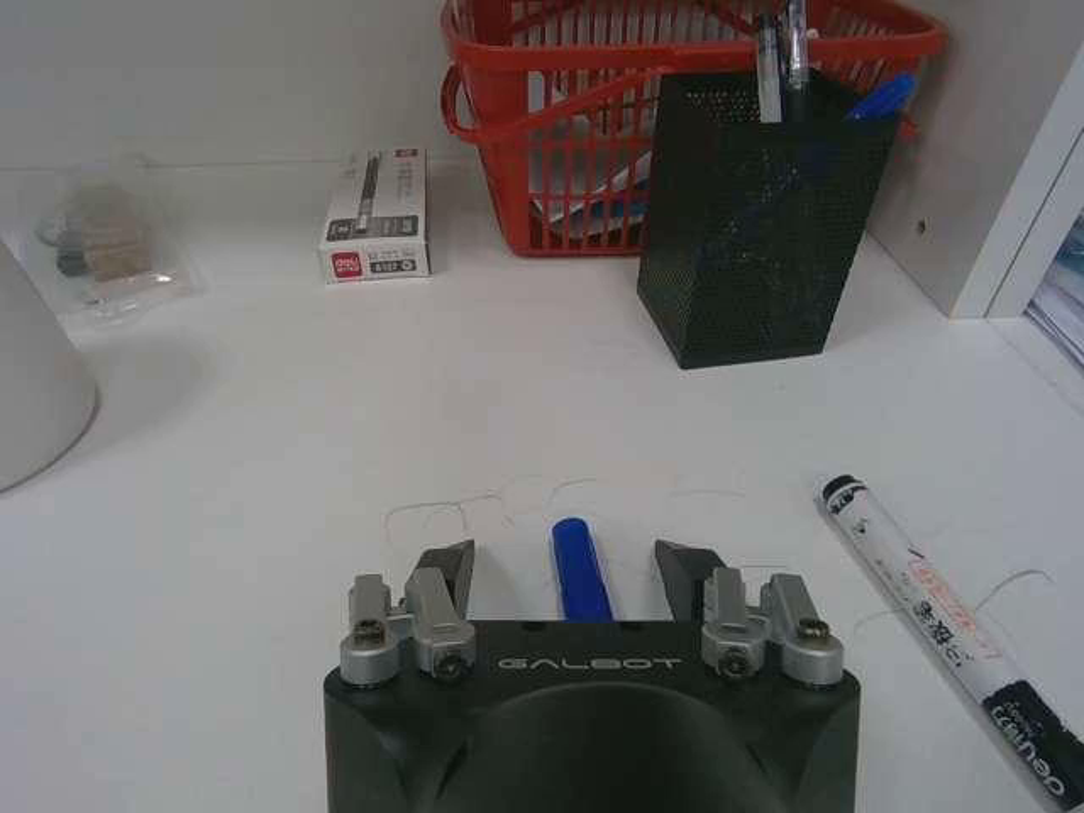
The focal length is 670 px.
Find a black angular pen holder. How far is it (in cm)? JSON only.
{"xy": [757, 212], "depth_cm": 26.0}
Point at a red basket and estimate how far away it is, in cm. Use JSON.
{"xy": [559, 75], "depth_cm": 31.0}
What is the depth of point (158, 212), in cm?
42.3
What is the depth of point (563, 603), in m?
0.20
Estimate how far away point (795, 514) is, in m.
0.24
